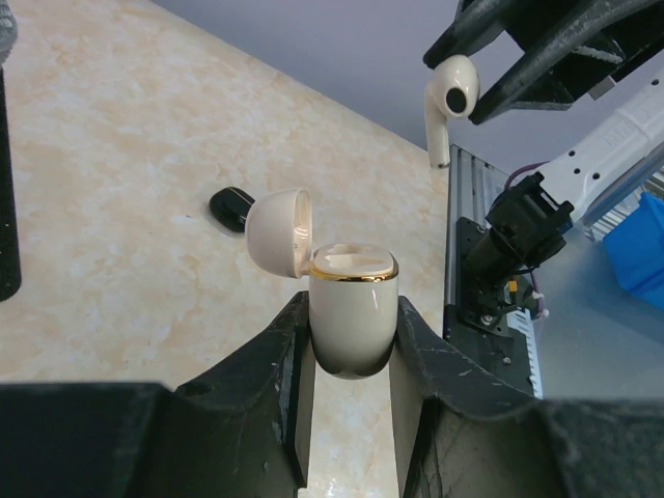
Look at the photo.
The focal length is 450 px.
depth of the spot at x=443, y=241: 62.0 centimeters
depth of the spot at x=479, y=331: 52.6 centimeters
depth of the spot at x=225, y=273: 43.6 centimeters
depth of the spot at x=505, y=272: 55.1 centimeters
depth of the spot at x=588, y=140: 46.7 centimeters
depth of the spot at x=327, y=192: 58.0 centimeters
